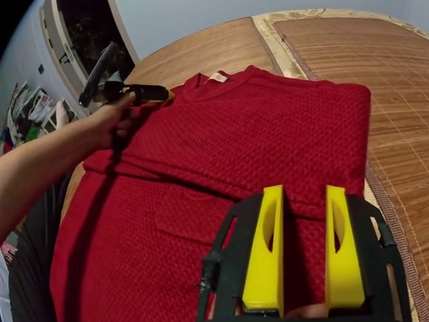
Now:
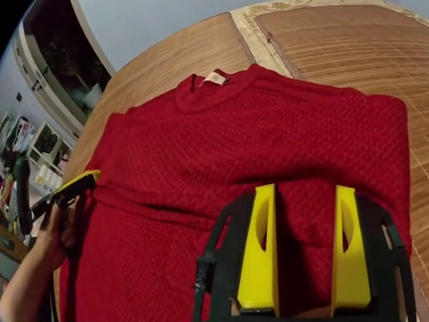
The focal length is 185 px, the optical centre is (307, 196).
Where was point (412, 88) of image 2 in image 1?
[390, 74]
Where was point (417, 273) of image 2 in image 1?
[378, 174]
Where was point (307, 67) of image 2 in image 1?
[310, 58]
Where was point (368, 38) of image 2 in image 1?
[364, 42]
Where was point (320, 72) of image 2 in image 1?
[319, 61]
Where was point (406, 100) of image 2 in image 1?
[383, 80]
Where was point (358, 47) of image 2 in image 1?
[354, 47]
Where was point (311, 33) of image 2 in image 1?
[318, 37]
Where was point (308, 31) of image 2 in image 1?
[315, 35]
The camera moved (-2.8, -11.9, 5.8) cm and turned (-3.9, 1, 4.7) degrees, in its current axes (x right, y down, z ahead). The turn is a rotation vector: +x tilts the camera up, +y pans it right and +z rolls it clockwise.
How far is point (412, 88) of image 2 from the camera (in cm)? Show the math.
In image 1: (390, 74)
Lens distortion: too large to triangulate
Estimated depth ≈ 26.5 cm
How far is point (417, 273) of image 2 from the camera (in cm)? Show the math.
In image 1: (378, 174)
Lens distortion: too large to triangulate
Estimated depth ≈ 14.9 cm
